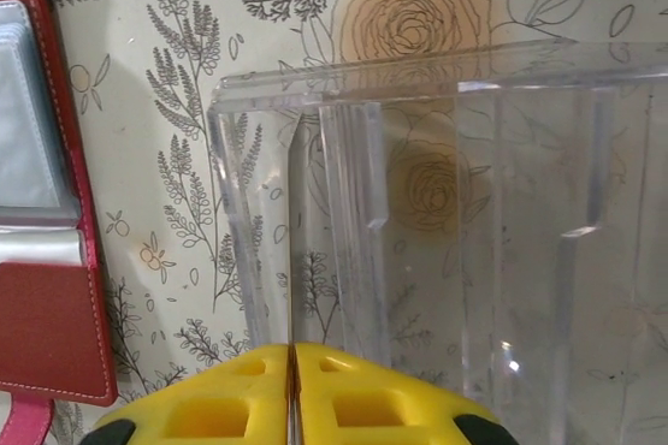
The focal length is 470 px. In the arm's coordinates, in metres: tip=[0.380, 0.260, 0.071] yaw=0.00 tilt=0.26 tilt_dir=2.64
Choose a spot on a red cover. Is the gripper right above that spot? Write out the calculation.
Red cover: at (22, 330)
Going straight down, the gripper lands at: (330, 247)
Gap right in the picture ≈ -0.120 m
Gap up in the picture ≈ -0.046 m
Picture right, in the arm's axes = (cos(yaw), sin(yaw)) = (cos(0.00), sin(0.00)) = (1.000, 0.000)
Picture up, in the arm's axes = (-sin(yaw), cos(yaw)) = (0.000, 1.000)
Move = gap right × picture right + gap up × picture up = -0.120 × (1.000, 0.000) + (-0.046) × (0.000, 1.000) = (-0.120, -0.046) m
Target = tip + move = (0.380, 0.260) + (-0.120, -0.046) = (0.260, 0.214) m
Length of the move = √((-0.120)² + (-0.046)²) = 0.129 m
Lined up (within 0.02 m)? 0.129 ≥ 0.02, so no
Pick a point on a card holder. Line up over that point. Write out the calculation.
Card holder: at (0, 291)
Going straight down, the gripper lands at: (330, 247)
Gap right in the picture ≈ -0.127 m
Gap up in the picture ≈ -0.030 m
Picture right, in the arm's axes = (cos(yaw), sin(yaw)) = (cos(0.00), sin(0.00)) = (1.000, 0.000)
Picture up, in the arm's axes = (-sin(yaw), cos(yaw)) = (0.000, 1.000)
Move = gap right × picture right + gap up × picture up = -0.127 × (1.000, 0.000) + (-0.030) × (0.000, 1.000) = (-0.127, -0.030) m
Target = tip + move = (0.380, 0.260) + (-0.127, -0.030) = (0.253, 0.230) m
Length of the move = √((-0.127)² + (-0.030)²) = 0.130 m
Already lined up (within 0.02 m)? 0.130 ≥ 0.02, so no
